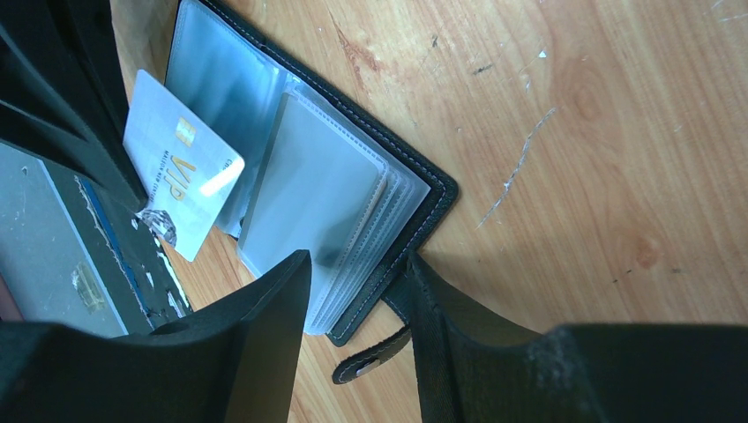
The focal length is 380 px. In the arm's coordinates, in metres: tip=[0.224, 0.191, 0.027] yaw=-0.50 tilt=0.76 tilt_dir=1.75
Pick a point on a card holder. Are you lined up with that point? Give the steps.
Card holder: pixel (232, 74)
Spot straight below the gripper: (355, 259)
Gap right in the picture ≈ -0.066 m
Gap up in the picture ≈ 0.071 m
Picture right, in the arm's axes = (cos(yaw), sin(yaw)) = (cos(-0.50), sin(-0.50)) = (0.878, -0.479)
Picture up, in the arm's axes = (-sin(yaw), cos(yaw)) = (0.479, 0.878)
Move = gap right × picture right + gap up × picture up = -0.066 × (0.878, -0.479) + 0.071 × (0.479, 0.878) = (-0.024, 0.094) m
Target = tip + move = (0.224, 0.191) + (-0.024, 0.094) = (0.200, 0.285) m
Length of the move = √((-0.024)² + 0.094²) = 0.097 m
Lined up (within 0.02 m)? 0.097 ≥ 0.02, so no
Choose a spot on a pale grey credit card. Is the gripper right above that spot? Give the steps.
Pale grey credit card: pixel (188, 163)
Spot straight below the gripper: (355, 259)
Gap right in the picture ≈ -0.073 m
Gap up in the picture ≈ 0.034 m
Picture right, in the arm's axes = (cos(yaw), sin(yaw)) = (cos(-0.50), sin(-0.50)) = (0.878, -0.479)
Picture up, in the arm's axes = (-sin(yaw), cos(yaw)) = (0.479, 0.878)
Move = gap right × picture right + gap up × picture up = -0.073 × (0.878, -0.479) + 0.034 × (0.479, 0.878) = (-0.048, 0.065) m
Target = tip + move = (0.224, 0.191) + (-0.048, 0.065) = (0.176, 0.256) m
Length of the move = √((-0.048)² + 0.065²) = 0.081 m
Lined up (within 0.02 m)? 0.081 ≥ 0.02, so no
